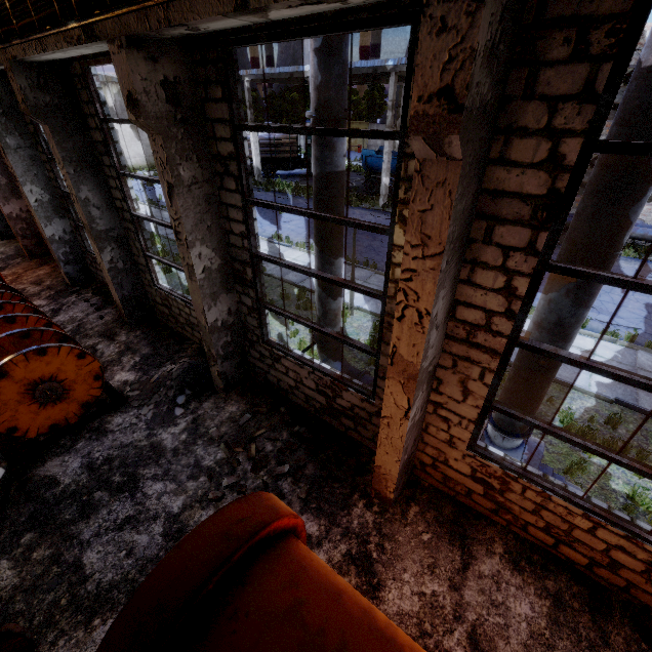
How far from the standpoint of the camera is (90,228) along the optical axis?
27.4 ft

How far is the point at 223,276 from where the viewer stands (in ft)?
21.7

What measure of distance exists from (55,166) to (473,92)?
42.2 ft

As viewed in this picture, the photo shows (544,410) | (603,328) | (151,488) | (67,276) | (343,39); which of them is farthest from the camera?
(67,276)

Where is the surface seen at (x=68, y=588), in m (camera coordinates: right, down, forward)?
(-3.71, 3.78, 4.73)

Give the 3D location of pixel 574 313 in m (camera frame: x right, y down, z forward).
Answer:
(3.20, -0.17, 4.21)

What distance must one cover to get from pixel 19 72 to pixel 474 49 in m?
8.90

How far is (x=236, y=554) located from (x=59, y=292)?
13.0 metres

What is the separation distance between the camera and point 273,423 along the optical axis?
7.12 metres

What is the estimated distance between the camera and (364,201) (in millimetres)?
24537

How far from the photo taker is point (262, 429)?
695cm

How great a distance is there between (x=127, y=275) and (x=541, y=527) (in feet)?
35.9

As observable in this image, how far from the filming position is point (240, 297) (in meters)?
6.99

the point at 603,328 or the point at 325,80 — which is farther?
the point at 603,328

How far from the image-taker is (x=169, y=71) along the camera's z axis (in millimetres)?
4627

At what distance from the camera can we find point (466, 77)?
2.18 metres

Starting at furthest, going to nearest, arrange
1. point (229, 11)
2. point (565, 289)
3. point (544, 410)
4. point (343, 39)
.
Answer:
point (544, 410) → point (343, 39) → point (565, 289) → point (229, 11)

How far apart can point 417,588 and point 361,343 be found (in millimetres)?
3607

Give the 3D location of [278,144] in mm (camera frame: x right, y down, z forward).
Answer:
(-4516, -17226, 31058)

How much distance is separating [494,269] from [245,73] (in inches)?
1153

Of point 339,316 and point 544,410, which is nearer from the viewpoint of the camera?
point 339,316

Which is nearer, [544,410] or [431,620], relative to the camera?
[431,620]

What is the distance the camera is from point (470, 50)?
6.94 ft
